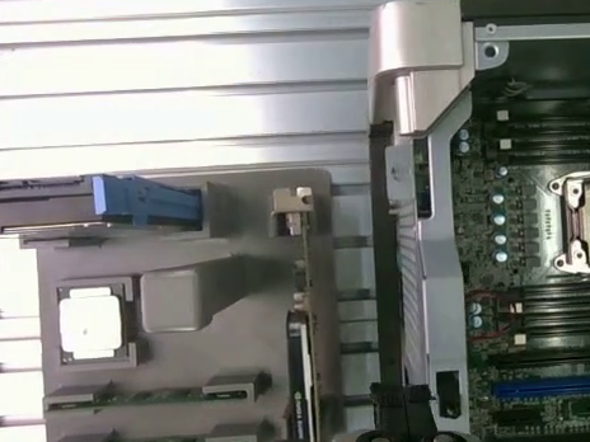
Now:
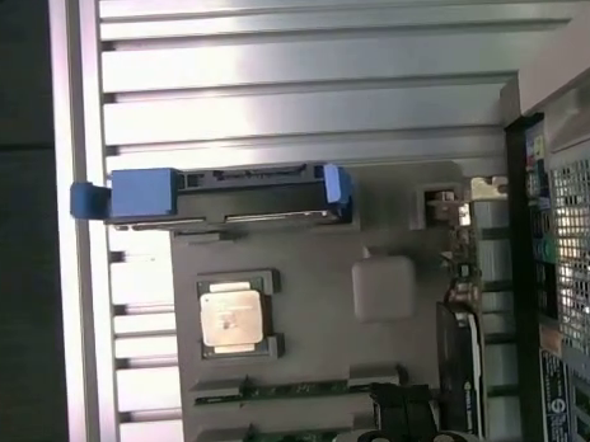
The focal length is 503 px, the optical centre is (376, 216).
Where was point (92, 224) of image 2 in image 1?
out of view
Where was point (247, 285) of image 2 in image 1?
[107, 290]
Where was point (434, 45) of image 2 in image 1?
[306, 51]
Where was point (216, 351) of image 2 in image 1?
[75, 356]
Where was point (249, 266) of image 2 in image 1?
[111, 271]
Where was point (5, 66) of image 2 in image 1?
out of view
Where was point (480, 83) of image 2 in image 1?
[351, 89]
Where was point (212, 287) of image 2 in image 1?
[72, 293]
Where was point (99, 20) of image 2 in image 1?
out of view
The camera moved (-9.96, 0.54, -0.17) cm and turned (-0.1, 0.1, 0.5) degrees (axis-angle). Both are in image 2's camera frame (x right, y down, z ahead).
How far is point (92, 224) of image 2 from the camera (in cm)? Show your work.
Match in image 1: out of view, so can't triangulate
Depth by eye ≈ 37.2 cm
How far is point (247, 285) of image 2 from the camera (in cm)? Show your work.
Match in image 1: (107, 290)
Lens distortion: small
With the camera's turn undone = (107, 290) rotated by (0.1, -0.1, -0.5) degrees = (107, 292)
Parallax in x = 107 − 247 = -140 px
Pixels from centre = 107 − 376 = -269 px
Depth = (focal length × move right − pixels from centre × move ahead) / parallax = (503 × (-9.96) − (-269) × (-0.17)) / (-140) = (-5009.88 − 45.73) / (-140) = -5055.61 / (-140) = 36.1 cm
